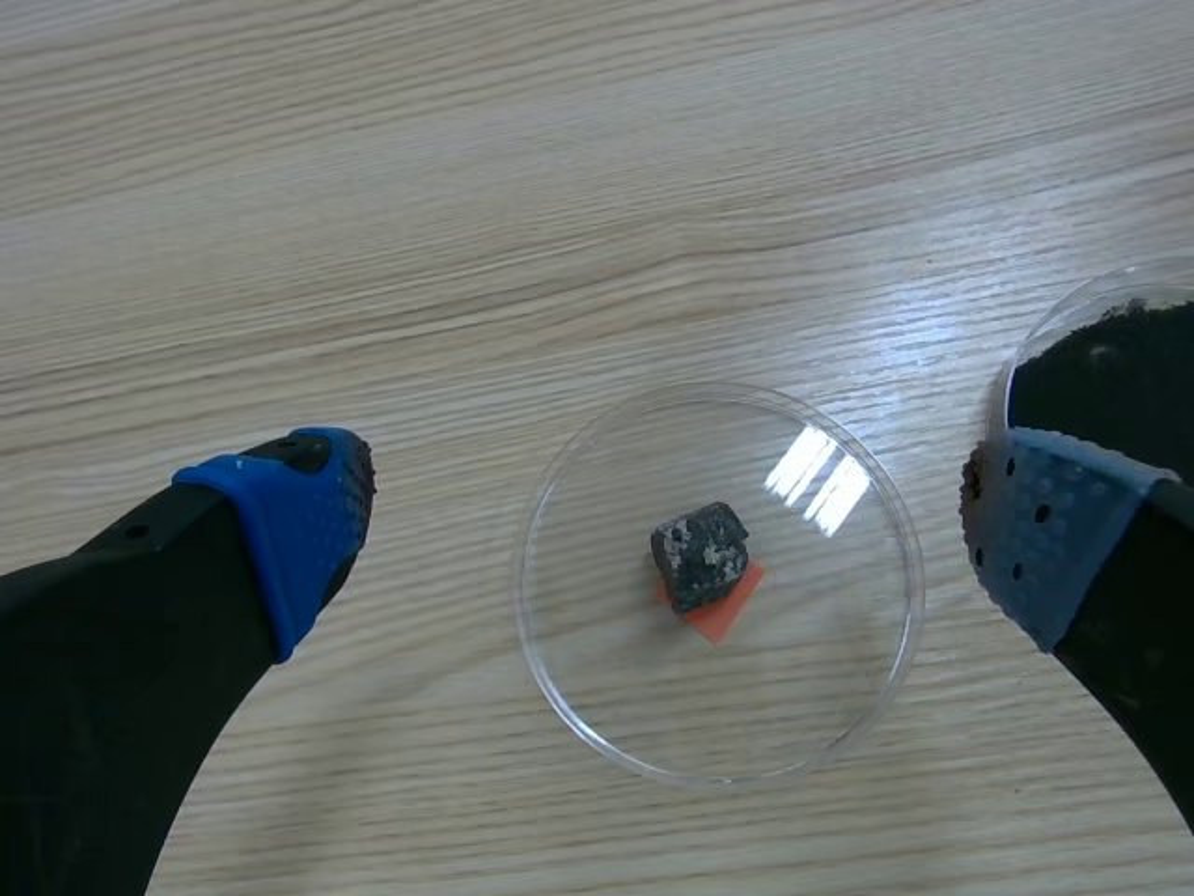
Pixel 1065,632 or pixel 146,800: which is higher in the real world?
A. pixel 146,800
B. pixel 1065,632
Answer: A.
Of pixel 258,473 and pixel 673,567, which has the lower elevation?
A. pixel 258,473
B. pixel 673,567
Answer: B.
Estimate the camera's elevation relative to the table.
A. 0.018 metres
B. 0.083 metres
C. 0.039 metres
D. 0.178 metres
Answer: D.
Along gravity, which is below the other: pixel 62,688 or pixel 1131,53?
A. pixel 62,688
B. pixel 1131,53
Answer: B.
